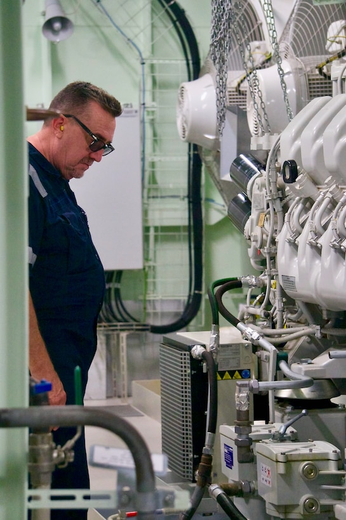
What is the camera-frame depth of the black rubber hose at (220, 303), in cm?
330.3
